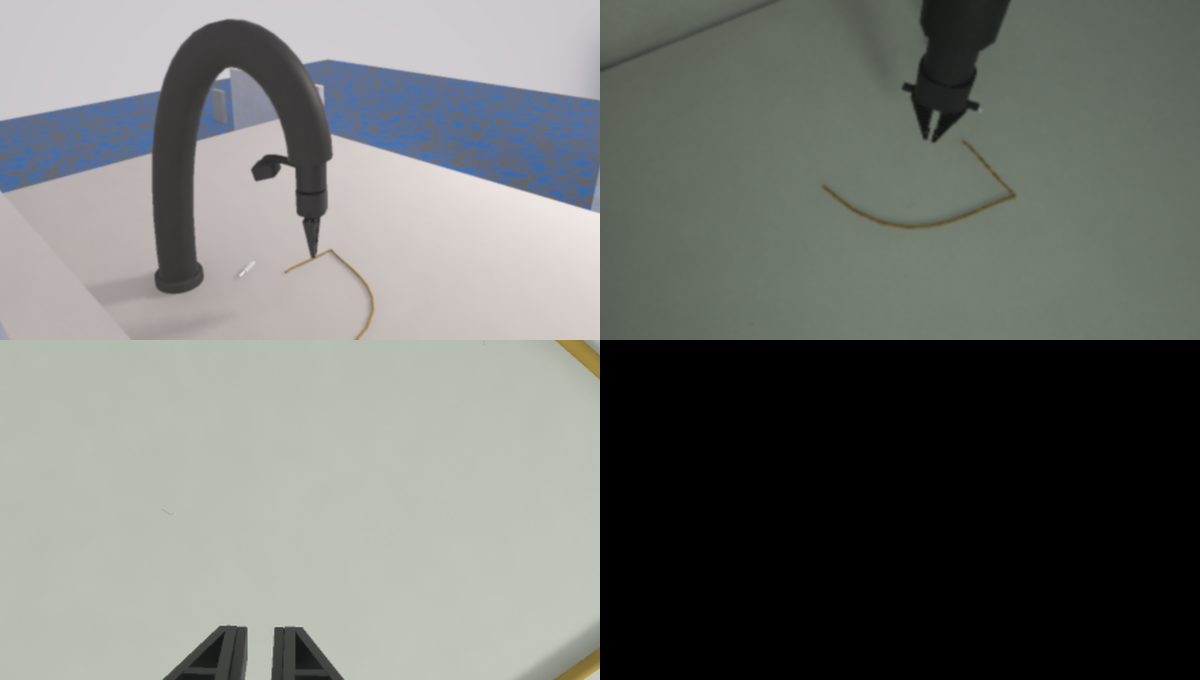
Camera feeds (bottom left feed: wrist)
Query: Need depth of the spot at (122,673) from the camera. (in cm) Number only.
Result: 24.8
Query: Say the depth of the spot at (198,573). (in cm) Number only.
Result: 23.8
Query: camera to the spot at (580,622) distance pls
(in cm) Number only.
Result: 24.5
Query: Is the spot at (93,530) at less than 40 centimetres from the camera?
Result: yes
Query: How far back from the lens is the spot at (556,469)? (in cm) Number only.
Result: 22.9
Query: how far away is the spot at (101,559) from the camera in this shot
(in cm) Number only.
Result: 23.6
